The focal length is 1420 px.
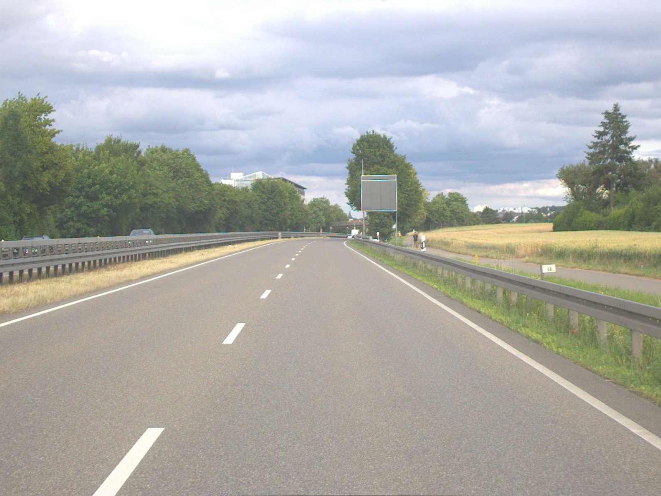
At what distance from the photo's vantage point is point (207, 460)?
941cm

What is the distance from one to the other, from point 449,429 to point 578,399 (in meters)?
2.46

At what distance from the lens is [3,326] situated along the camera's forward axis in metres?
21.2

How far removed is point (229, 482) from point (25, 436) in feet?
8.16

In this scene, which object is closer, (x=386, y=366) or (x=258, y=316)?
(x=386, y=366)

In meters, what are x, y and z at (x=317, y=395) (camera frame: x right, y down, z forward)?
(-0.12, 1.35, 13.06)

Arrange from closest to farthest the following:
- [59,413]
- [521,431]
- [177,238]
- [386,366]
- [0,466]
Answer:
[0,466]
[521,431]
[59,413]
[386,366]
[177,238]

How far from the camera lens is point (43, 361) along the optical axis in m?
15.9

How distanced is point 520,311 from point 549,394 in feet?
38.7

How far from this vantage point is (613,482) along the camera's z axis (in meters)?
8.47

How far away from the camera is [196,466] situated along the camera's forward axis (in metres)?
9.07

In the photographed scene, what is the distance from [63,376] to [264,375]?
205cm

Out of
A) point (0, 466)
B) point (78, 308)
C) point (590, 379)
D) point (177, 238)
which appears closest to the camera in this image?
point (0, 466)

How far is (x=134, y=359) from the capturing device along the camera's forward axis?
53.6ft

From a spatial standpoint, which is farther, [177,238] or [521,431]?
[177,238]

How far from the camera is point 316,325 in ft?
72.7

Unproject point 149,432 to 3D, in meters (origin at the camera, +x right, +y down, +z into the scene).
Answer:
(-1.33, 1.35, 10.41)

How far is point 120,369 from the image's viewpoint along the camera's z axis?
15.2m

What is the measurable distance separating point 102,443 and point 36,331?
34.6 ft

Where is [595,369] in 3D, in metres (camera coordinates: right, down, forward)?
(2.89, 1.31, 15.37)

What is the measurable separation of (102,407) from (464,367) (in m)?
4.84

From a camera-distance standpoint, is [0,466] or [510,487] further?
[0,466]

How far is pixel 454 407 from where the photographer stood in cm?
1188
